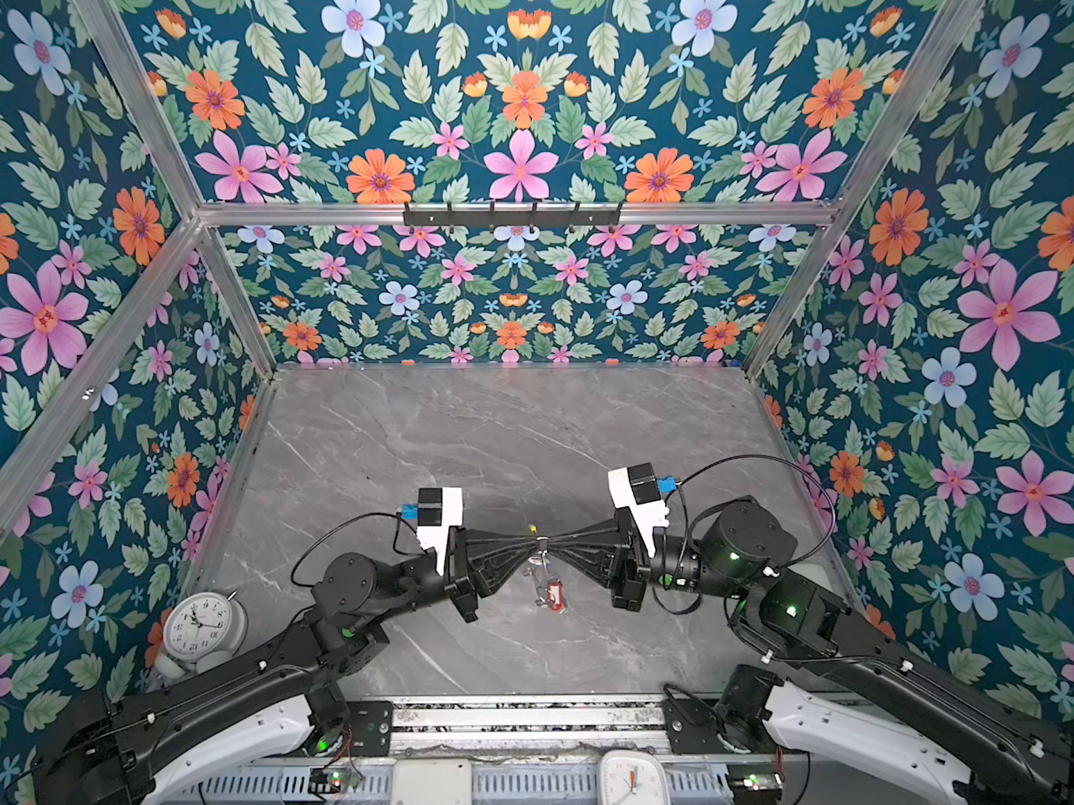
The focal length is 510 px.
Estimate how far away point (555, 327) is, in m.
1.191
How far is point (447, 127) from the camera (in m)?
0.844
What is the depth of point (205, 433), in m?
1.025
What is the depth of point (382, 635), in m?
0.576
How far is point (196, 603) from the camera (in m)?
0.836
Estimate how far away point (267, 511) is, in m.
0.990
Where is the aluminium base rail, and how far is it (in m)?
(430, 728), 0.769 m
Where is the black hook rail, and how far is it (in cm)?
(535, 217), 93.3 cm
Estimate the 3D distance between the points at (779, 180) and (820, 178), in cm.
7.3
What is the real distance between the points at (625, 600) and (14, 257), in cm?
81.5
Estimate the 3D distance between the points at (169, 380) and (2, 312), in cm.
32.8
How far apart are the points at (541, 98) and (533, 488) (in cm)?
68.7
